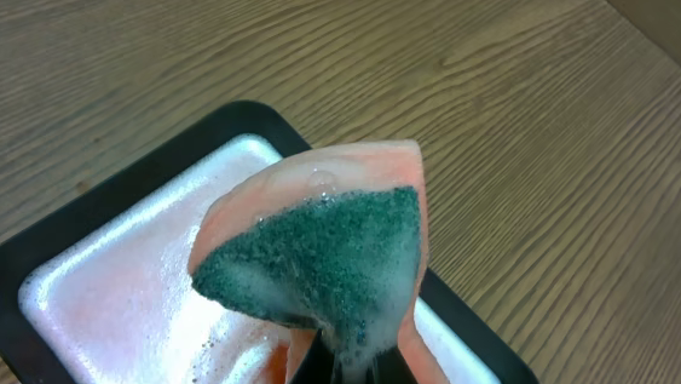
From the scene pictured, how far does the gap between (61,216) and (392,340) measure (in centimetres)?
20.9

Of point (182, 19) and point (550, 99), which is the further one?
point (550, 99)

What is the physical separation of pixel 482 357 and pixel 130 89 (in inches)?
12.40

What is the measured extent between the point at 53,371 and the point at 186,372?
0.210 ft

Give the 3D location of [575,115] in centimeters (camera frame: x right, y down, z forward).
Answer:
(22.8, -7.4, 37.3)

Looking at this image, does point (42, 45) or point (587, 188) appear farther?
point (587, 188)

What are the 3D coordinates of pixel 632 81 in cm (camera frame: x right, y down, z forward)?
(31.3, -11.8, 40.9)

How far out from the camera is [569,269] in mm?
304

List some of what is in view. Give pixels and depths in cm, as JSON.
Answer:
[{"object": "soapy pink tray", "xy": [127, 297], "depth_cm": 23.3}, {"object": "soapy green-and-orange sponge", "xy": [319, 253], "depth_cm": 8.0}]

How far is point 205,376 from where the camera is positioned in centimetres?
22.3

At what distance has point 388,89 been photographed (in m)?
0.34

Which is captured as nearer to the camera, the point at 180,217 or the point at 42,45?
the point at 180,217

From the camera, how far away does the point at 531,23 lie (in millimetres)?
415

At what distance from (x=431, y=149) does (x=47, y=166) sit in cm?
27.6

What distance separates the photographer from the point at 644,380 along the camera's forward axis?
10.94 inches

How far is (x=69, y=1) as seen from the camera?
1.045 feet

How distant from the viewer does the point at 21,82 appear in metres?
0.28

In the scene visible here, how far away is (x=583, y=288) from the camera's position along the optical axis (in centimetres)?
30.0
